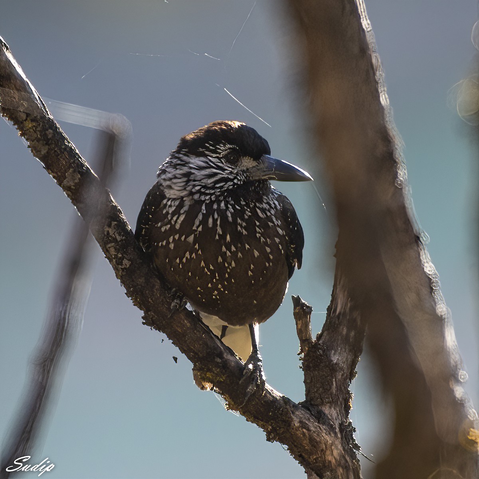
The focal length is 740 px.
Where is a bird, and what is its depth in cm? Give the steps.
Pixel: (225, 231)
Opposite edges: (210, 124), (250, 371)
Size in pixels = √((250 - 210)² + (371 - 124)²) = 250 px
Real size ≈ 15.8 cm
Distance from the camera = focal length · real size / size in pixels = 740 · 15.8 / 250 = 46.8 cm
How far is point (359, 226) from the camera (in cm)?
27.0
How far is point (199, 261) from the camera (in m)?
0.45
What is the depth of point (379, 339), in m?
0.31
